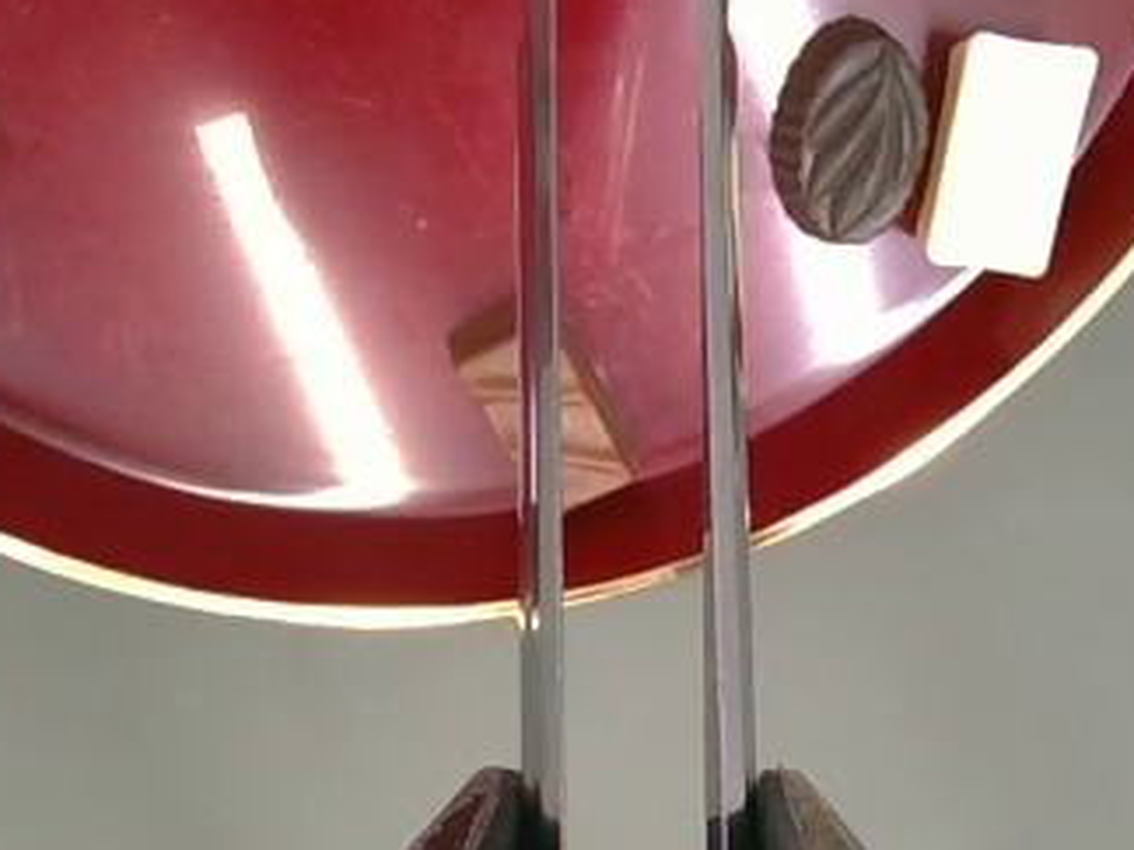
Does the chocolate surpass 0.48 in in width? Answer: Yes.
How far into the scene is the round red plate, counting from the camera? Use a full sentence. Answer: In camera coordinates, the round red plate has a depth of 9 in.
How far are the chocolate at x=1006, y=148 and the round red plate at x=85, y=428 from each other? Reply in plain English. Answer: Straight-line distance, the chocolate to the round red plate: 6 in.
